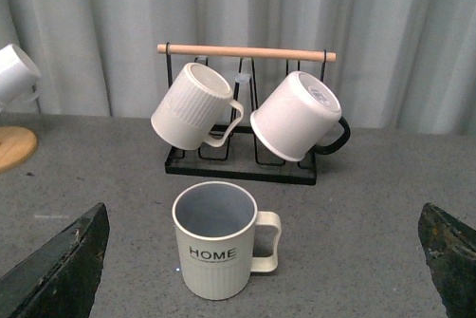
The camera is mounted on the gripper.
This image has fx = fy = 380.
How much should the hand move in the plane normal to the approach direction to point right at the cup at <217, 215> in cm? Round it. 2 cm to the left and 23 cm down to line up with the cup at <217, 215>.
Is the smooth white mug at <302, 109> sitting left or right of the fingertips? Right, that's it.
